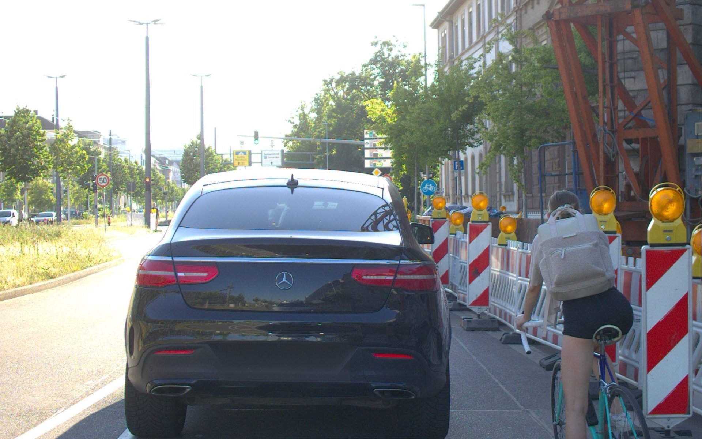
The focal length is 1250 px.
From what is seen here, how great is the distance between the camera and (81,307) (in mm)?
17781

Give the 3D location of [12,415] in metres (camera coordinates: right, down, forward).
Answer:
(-2.38, 1.41, 8.86)

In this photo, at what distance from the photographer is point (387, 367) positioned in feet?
23.2

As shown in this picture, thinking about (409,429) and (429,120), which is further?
(429,120)

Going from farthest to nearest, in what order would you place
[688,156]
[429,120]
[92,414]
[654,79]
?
[429,120], [654,79], [688,156], [92,414]

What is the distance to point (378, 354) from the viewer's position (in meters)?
6.99

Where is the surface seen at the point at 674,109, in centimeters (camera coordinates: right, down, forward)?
(386, -124, 1486)

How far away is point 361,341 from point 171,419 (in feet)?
4.82

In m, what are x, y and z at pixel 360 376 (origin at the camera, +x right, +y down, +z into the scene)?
(0.07, 0.90, 7.00)

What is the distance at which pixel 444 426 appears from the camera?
759 cm

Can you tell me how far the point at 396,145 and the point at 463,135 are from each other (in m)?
16.6

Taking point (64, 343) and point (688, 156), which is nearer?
point (64, 343)

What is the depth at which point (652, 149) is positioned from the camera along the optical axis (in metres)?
15.8

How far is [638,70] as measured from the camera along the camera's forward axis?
57.8 feet

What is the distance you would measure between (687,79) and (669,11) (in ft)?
3.25

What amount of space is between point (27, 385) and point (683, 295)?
5.44 meters

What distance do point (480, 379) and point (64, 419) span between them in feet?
12.8

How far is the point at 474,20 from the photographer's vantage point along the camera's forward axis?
6634 cm

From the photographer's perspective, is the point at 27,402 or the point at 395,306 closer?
the point at 395,306

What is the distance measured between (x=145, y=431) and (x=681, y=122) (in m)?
9.59

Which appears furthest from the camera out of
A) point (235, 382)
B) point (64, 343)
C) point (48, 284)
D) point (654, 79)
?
point (48, 284)

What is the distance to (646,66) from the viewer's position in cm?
1754

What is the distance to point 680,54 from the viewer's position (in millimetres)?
15353
